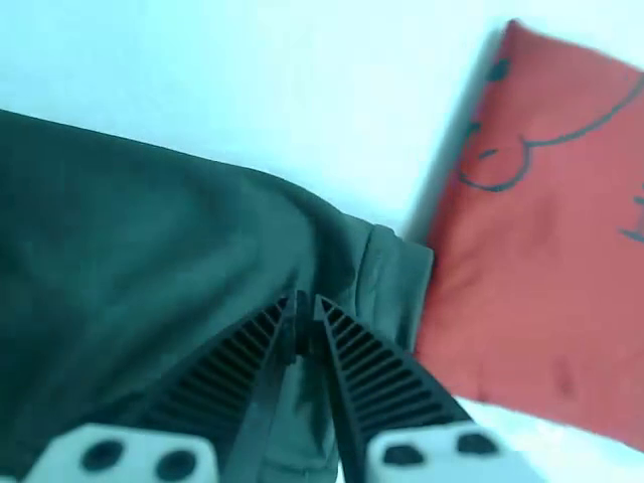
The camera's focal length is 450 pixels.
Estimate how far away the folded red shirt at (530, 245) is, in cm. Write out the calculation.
True size: about 15.1 cm
Edge pixels: (530, 31), (530, 414)
Size in pixels = 414 - 31 = 383 px
Distance = focal length * true size / size in pixels = 450 * 15.1 / 383 = 17.7 cm
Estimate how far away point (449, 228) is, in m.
0.176
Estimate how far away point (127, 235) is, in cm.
18.2
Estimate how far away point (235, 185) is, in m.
0.178
